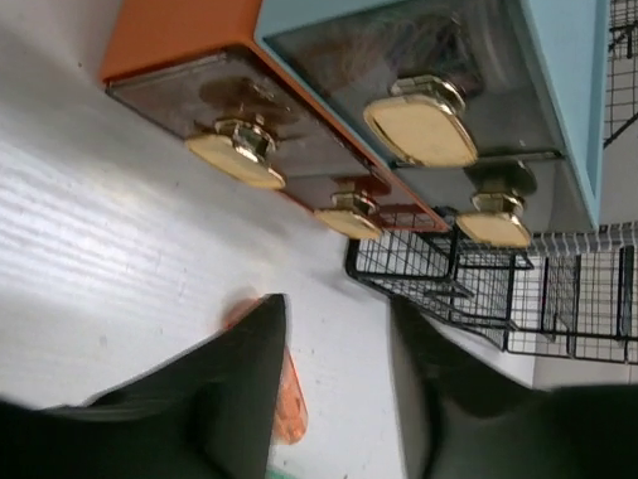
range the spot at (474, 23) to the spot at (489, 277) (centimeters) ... 49
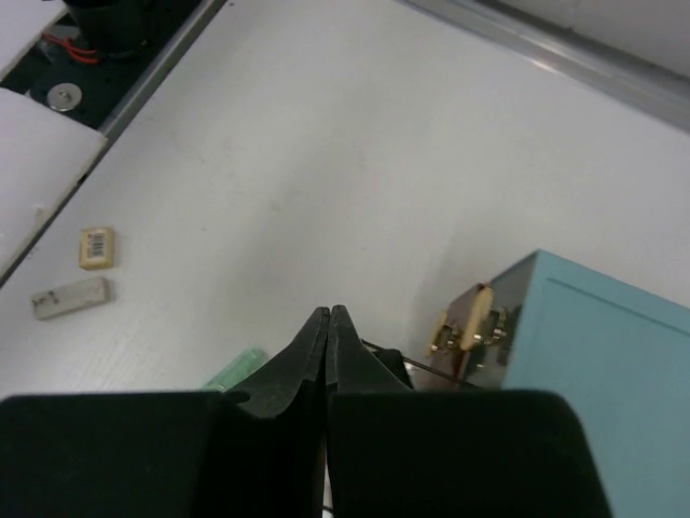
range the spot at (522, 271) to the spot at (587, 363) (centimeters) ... 6
